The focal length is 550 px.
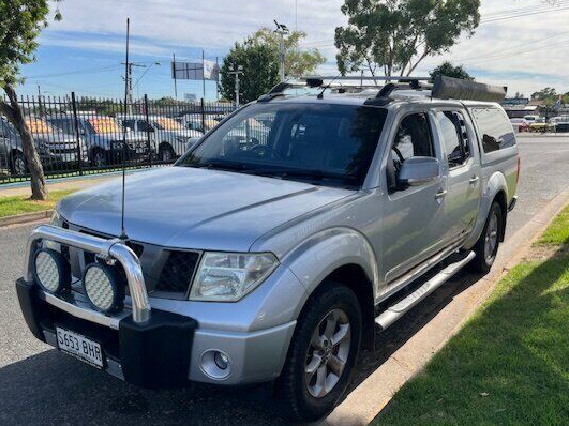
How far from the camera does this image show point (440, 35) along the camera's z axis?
38160 mm

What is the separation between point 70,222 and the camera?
322 centimetres

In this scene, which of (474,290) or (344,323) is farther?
(474,290)

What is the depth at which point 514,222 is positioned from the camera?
9.11 meters

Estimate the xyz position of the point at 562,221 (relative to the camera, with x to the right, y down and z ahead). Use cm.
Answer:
(422, 12, 836)

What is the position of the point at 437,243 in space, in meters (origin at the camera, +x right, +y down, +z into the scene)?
(1.29, 0.26, 4.64)

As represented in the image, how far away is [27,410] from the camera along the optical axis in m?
3.29

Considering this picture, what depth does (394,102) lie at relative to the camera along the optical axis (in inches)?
164

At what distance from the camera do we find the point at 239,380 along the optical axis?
8.75 ft

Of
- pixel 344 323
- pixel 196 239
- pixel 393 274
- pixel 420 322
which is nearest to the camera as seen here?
pixel 196 239

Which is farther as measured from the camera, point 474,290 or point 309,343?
point 474,290

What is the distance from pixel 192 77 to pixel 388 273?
75301mm

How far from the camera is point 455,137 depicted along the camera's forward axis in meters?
5.09

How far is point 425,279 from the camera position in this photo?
15.7 feet

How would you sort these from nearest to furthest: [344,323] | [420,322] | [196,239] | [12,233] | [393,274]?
[196,239] < [344,323] < [393,274] < [420,322] < [12,233]

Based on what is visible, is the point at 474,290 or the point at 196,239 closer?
the point at 196,239

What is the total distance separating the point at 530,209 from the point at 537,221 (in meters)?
1.40

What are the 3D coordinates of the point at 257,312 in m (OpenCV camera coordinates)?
(-0.13, 0.47, 2.62)

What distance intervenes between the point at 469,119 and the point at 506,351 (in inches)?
102

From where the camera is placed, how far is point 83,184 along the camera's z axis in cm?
1398

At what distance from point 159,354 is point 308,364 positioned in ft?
2.93

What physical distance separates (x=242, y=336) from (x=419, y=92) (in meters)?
3.20

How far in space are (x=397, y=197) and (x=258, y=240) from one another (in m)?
1.45
